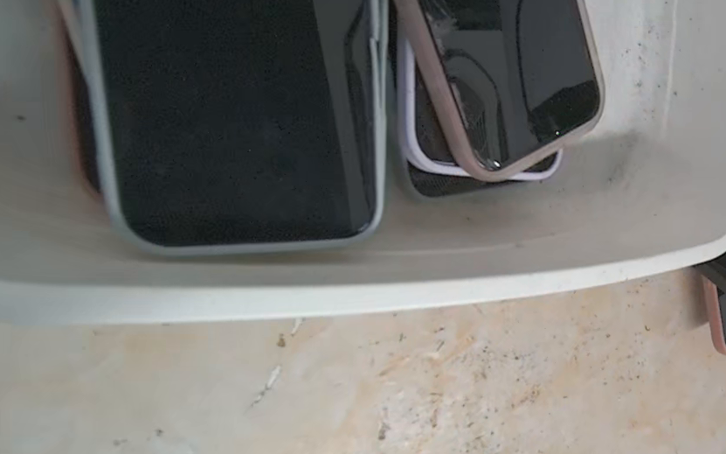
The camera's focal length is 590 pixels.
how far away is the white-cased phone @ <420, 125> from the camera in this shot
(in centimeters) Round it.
23 cm
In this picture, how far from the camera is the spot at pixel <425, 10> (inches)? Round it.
8 in
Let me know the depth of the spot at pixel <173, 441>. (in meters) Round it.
0.24 m
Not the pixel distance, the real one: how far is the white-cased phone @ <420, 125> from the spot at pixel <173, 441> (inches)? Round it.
5 in
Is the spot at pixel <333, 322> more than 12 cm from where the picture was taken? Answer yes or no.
Yes
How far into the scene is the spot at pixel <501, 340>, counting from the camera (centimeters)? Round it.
29 cm
